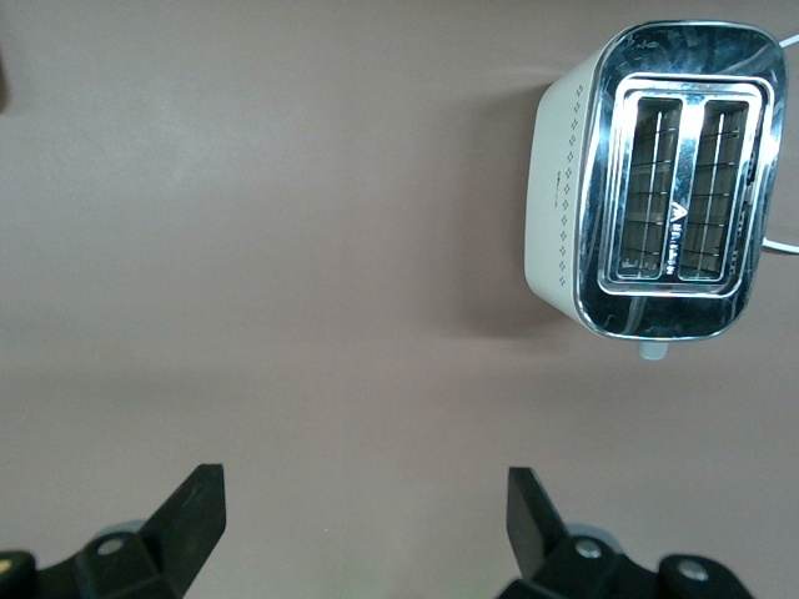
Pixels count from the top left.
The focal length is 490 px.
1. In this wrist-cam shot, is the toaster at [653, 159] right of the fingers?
Yes
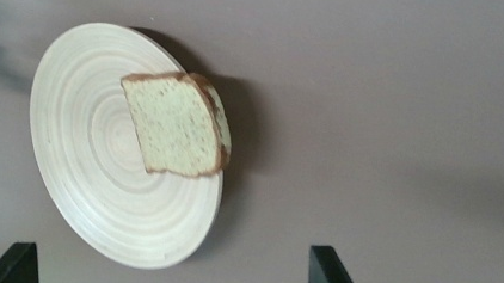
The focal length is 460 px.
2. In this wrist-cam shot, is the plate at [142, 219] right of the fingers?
No
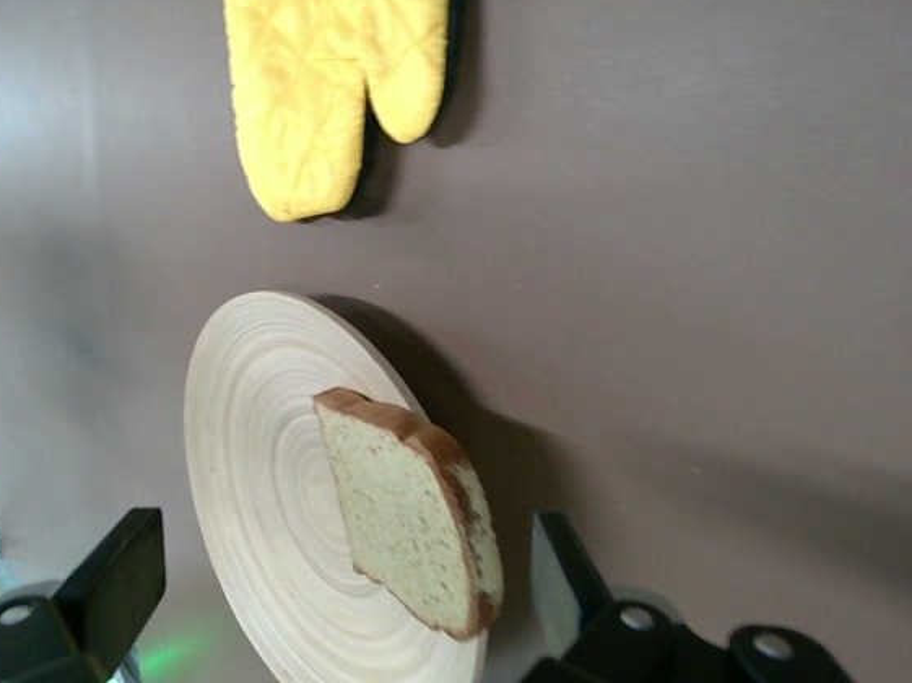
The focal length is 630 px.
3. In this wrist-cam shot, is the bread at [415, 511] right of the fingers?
Yes
